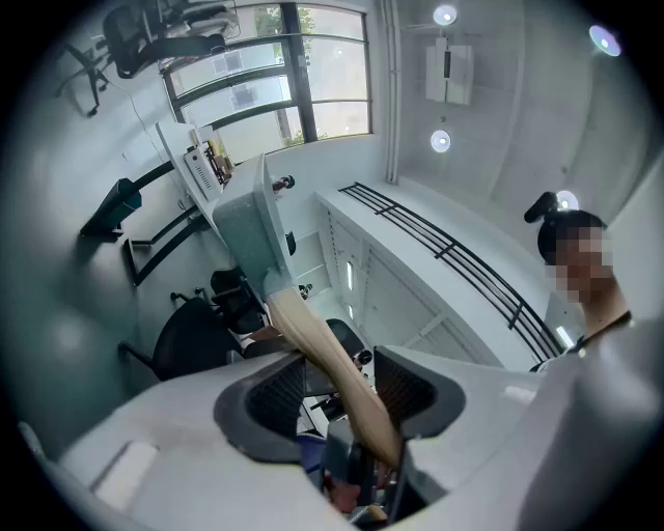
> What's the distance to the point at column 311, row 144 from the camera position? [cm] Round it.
311 centimetres
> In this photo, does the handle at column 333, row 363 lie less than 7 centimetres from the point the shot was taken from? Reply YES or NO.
NO
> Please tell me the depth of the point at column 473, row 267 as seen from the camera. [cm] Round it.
202 centimetres
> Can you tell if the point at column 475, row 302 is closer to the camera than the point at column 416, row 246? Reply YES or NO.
YES
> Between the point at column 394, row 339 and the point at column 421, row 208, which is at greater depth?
the point at column 394, row 339
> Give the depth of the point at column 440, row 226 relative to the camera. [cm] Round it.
273 centimetres
